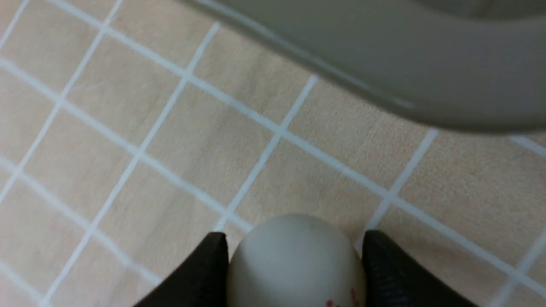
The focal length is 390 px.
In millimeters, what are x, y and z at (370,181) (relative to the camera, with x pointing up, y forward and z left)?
(-8, 140, -32)

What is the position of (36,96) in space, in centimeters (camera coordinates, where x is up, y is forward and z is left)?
(3.0, 17.9, 11.2)

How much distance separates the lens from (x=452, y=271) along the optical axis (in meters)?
0.132

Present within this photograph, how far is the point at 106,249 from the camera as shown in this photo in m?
0.162

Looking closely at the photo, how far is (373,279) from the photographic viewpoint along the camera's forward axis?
0.102 m

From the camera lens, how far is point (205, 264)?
0.095 m

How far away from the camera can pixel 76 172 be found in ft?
0.555

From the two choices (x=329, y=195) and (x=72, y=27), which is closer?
(x=329, y=195)

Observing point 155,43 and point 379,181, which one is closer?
point 379,181

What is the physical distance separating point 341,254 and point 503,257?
66 mm

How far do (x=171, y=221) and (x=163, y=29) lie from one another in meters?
0.081

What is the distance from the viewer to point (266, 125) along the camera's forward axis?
15.1 cm

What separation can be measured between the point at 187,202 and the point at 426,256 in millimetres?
92

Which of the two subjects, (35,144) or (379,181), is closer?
(379,181)

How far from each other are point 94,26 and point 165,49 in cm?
3.9

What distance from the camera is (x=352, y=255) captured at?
0.103 meters

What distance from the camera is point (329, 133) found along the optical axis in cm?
14.5

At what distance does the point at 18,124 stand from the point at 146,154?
0.068m

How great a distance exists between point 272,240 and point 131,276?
87 mm

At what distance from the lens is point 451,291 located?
0.082m

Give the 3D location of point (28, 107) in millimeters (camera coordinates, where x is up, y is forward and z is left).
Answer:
(24, 179, 116)
